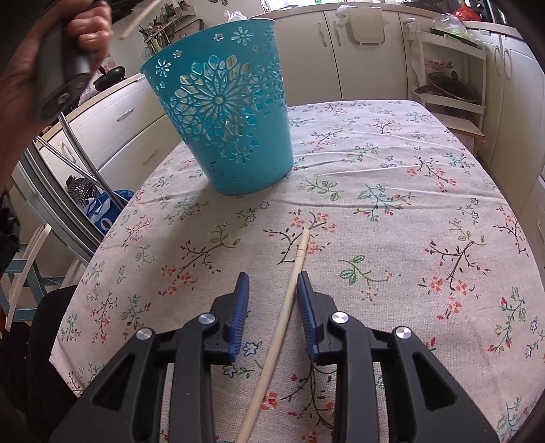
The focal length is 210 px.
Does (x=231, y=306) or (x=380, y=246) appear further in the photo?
(x=380, y=246)

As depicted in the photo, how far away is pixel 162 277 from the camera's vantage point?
162 mm

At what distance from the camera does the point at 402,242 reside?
126 millimetres

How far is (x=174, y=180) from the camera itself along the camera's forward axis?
0.920 ft

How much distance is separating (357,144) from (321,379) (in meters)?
0.235

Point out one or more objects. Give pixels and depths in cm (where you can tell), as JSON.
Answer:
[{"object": "chair", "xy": [31, 272]}, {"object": "floral tablecloth", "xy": [391, 204], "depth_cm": 15.0}, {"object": "basket", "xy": [225, 112], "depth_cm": 14.2}, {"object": "white trolley", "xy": [454, 104]}]

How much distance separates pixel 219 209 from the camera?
0.204m

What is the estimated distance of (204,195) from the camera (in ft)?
0.753

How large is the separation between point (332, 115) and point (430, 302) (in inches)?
11.93

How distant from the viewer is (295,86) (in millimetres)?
945

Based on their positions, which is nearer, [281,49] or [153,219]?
[153,219]

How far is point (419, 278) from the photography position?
0.105 meters

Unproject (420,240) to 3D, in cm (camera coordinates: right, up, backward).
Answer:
(10.3, -0.9, -12.1)

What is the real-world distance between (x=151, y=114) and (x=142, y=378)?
1484 millimetres

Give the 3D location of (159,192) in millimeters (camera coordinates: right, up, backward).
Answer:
(-167, 52, -271)

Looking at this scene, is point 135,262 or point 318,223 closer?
point 318,223

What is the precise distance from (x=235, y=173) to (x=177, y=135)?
1.423m

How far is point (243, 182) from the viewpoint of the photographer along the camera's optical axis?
0.199 metres
